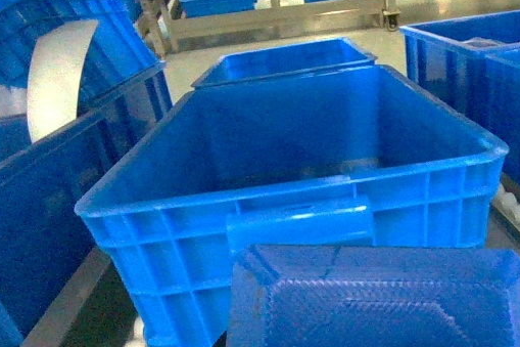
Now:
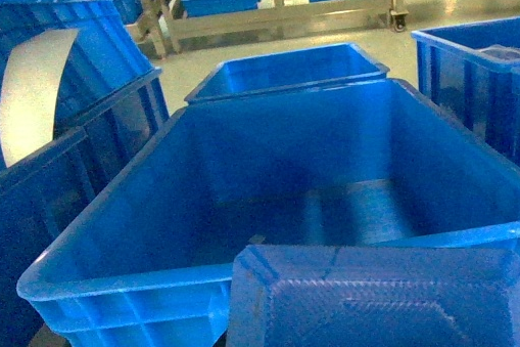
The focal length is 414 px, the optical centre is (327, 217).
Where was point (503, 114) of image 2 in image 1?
[479, 96]
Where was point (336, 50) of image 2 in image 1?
[329, 44]
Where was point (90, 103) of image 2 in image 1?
[105, 90]
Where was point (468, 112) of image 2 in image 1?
[451, 96]
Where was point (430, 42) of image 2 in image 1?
[416, 35]
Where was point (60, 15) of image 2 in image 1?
[76, 10]
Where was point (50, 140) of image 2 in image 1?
[74, 118]
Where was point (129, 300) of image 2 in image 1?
[163, 217]
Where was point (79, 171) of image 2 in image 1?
[97, 148]
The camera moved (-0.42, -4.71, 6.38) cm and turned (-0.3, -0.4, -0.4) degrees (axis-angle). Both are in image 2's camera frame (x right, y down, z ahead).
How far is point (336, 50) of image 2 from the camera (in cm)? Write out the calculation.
Same point in image 1: (329, 44)
Lens distortion: small
With the camera's turn undone = (329, 44) rotated by (0.3, 0.4, 0.4) degrees = (333, 41)
Shift in y = 41 − 50 = -9 px, too small to triangulate
Depth ≈ 97.8 cm
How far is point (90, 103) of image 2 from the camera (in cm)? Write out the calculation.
Same point in image 1: (105, 90)
Lens distortion: small
With the camera's turn undone = (105, 90) rotated by (0.3, 0.4, 0.4) degrees = (109, 87)
Shift in x = 109 − 90 = 19 px
Pixels from centre = 109 − 327 = -218 px
Depth = (focal length × move right − pixels from centre × move ahead) / shift = (414 × (-0.42) − (-218) × 6.38) / 19 = (-173.88 − (-1390.84)) / 19 = 1216.96 / 19 = 64.1 cm
